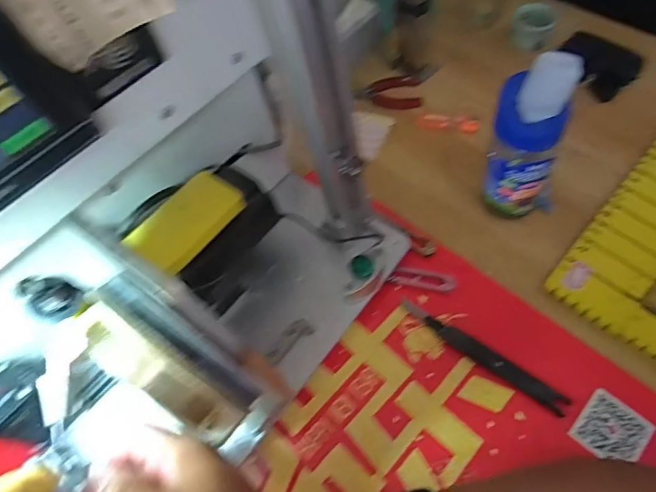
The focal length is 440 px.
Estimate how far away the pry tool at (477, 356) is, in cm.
41.5
